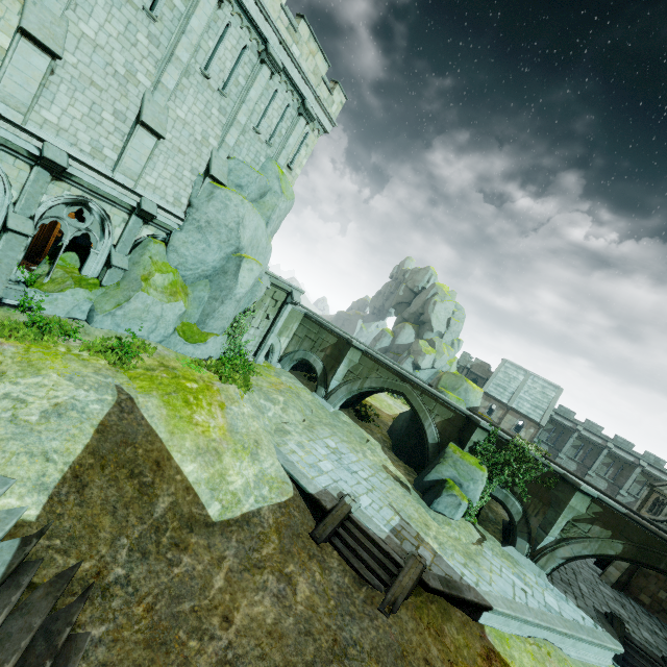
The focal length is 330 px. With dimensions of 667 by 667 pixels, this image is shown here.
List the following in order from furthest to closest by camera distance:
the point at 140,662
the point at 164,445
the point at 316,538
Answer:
the point at 316,538 > the point at 164,445 > the point at 140,662

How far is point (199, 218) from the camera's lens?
15.0 metres

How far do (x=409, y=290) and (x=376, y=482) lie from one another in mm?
48744

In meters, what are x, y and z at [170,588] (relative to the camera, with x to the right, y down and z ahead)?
(-3.73, 5.82, 7.62)

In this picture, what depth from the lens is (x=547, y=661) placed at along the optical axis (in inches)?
480

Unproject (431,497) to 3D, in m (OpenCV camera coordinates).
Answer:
(5.06, 8.44, 17.14)

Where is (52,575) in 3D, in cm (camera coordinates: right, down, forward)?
(-533, 459, 632)

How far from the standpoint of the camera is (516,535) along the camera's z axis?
17.4 meters

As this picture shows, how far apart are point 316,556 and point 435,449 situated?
36.8 ft

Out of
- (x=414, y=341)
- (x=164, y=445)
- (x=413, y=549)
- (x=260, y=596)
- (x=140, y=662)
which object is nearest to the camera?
(x=140, y=662)

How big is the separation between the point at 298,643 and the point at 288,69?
21399 millimetres

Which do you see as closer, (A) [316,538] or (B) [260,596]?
(B) [260,596]

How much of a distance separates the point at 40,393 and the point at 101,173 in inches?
311

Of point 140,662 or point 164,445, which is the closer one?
point 140,662

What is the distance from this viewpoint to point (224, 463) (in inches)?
450

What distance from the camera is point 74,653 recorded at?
18.9 feet

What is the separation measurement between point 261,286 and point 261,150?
22.4 feet

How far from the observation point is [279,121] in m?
17.1

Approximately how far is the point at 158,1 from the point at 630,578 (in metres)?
37.3

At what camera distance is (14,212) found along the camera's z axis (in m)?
10.8

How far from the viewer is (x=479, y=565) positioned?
564 inches

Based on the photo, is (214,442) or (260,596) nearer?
(260,596)

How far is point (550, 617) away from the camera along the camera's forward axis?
13.4 m
